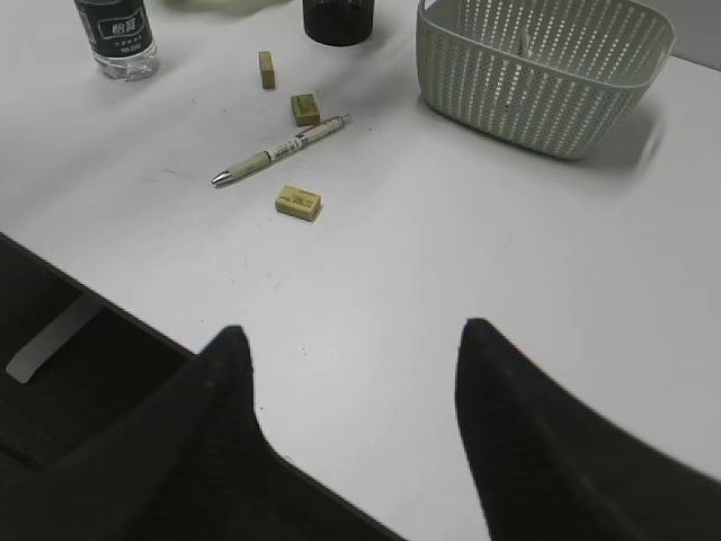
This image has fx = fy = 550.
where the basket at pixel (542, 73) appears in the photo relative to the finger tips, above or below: Above
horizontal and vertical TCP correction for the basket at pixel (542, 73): Right 0.15 meters and up 0.02 meters
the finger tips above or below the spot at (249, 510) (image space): Above
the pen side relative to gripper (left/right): Left
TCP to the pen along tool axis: 0.37 meters
